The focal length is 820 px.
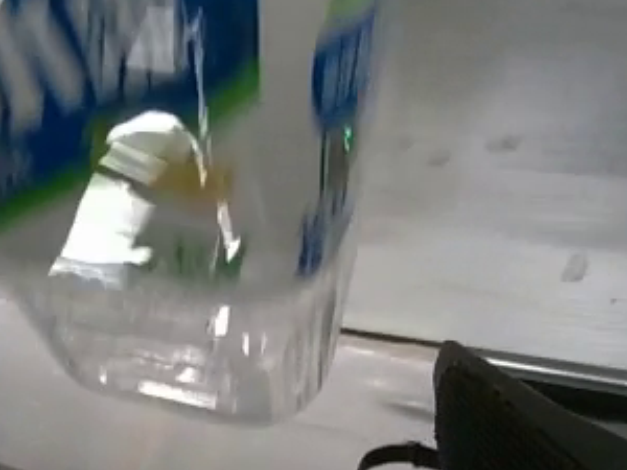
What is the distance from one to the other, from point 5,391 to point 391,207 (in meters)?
0.38

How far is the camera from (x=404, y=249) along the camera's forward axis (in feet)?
0.73

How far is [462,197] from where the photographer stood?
0.20 metres

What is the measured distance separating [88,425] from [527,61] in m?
0.44

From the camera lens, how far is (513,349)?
10.29 inches

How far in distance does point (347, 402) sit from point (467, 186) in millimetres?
166

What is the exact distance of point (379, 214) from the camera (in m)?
0.21

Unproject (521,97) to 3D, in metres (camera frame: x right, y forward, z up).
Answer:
(0.039, 0.162, 0.026)

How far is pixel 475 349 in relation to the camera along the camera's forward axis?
27.3cm

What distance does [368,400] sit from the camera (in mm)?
326

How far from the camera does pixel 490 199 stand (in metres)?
0.19

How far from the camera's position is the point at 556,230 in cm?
19.7

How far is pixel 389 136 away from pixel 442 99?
0.060 feet

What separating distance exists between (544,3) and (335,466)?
1.119 feet

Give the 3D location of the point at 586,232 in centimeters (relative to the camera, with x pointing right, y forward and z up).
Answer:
(6.3, 19.5, 0.0)

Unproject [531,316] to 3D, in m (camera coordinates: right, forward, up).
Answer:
(0.062, 0.238, -0.023)

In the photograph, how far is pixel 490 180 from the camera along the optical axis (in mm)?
187

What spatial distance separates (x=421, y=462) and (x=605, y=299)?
115 mm
